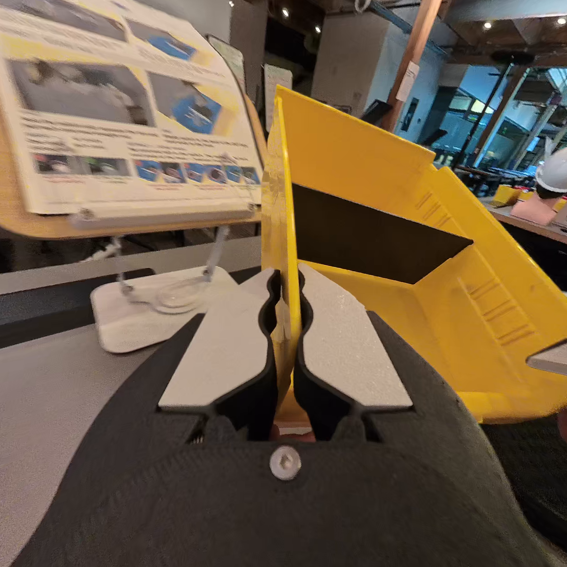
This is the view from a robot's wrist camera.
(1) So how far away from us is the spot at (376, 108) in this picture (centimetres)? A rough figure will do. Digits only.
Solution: 225
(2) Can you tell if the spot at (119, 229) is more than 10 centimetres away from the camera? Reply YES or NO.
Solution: YES.
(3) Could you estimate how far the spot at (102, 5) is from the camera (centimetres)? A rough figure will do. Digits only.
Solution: 36
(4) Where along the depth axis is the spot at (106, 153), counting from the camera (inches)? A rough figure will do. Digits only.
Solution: 12
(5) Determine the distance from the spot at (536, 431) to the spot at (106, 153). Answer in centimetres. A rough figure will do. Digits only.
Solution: 63
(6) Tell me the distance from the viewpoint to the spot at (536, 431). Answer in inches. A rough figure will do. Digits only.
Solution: 12
